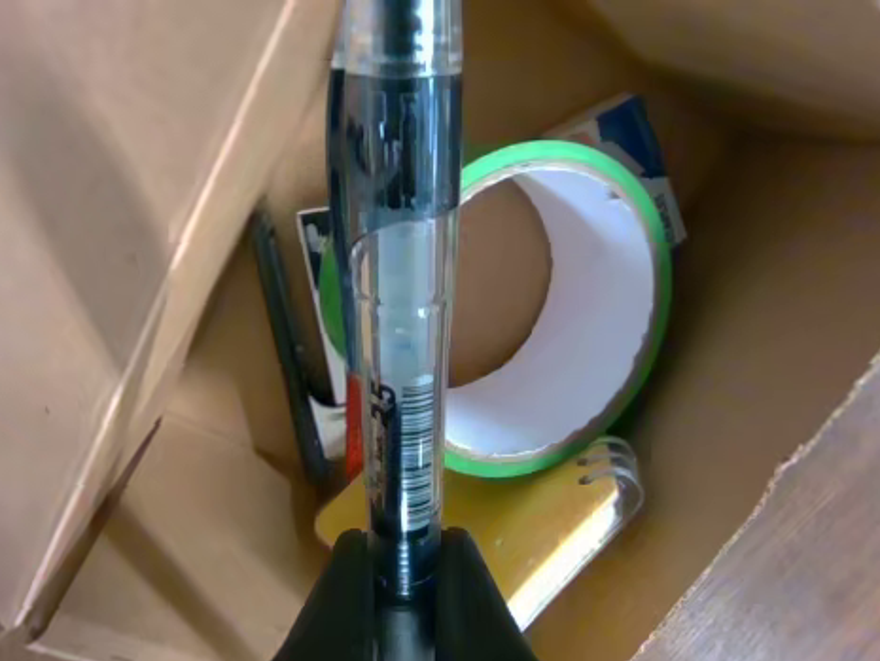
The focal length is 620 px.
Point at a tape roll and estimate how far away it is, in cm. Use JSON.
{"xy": [527, 415], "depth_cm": 18.9}
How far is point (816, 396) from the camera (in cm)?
13.7
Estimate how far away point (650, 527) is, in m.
0.16
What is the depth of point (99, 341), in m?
0.12
